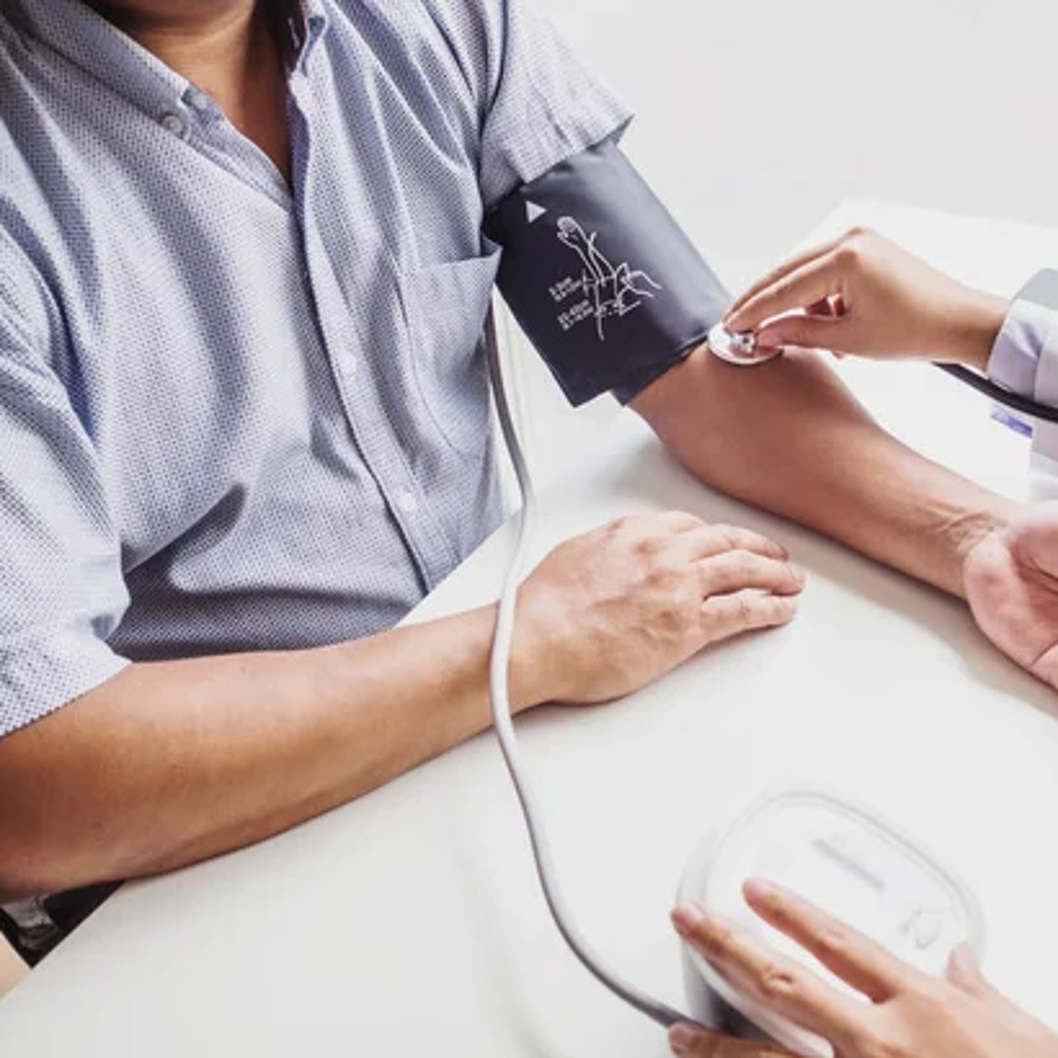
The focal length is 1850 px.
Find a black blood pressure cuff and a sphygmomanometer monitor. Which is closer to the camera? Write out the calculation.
Black blood pressure cuff: at (602, 277), depth ~ 109.8 cm
Sphygmomanometer monitor: at (827, 881), depth ~ 81.7 cm
Comparison: 81.7 < 109.8
Answer: sphygmomanometer monitor
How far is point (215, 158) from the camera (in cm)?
95.0
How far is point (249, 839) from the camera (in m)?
0.885
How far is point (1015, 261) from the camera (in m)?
1.242
